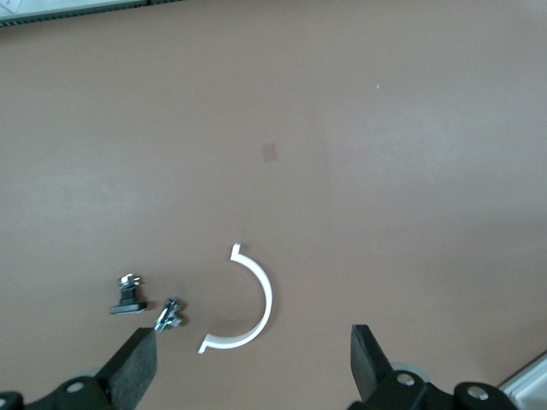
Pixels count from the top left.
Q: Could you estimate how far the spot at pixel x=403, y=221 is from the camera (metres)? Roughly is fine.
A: 0.56
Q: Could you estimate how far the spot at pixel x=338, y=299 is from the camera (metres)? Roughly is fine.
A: 0.57
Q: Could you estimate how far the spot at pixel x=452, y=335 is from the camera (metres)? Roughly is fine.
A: 0.57
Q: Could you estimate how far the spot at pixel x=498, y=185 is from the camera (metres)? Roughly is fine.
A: 0.56
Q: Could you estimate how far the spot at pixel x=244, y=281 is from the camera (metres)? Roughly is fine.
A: 0.58
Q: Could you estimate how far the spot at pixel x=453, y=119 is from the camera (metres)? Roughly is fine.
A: 0.56
